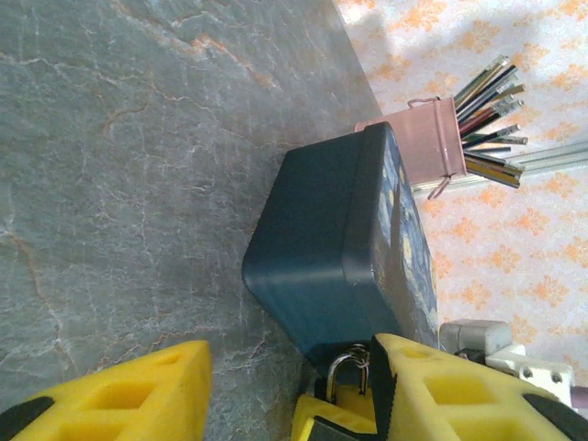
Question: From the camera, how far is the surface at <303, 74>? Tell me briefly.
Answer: About 32.4 cm.

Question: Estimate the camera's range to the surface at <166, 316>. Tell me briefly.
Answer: Roughly 14.8 cm from the viewpoint.

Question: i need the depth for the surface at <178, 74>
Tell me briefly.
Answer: About 17.7 cm.

